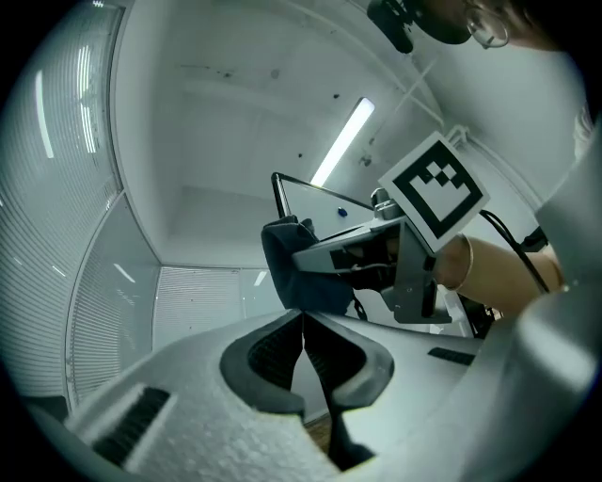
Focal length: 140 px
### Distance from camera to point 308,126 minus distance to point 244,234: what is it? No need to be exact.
Roughly -57 centimeters.

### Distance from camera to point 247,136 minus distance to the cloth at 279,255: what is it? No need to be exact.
Roughly 152 centimeters.

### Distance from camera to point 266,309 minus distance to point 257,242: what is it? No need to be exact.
Roughly -53 centimeters.

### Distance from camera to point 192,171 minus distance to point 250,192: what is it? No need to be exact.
Roughly -69 centimeters.

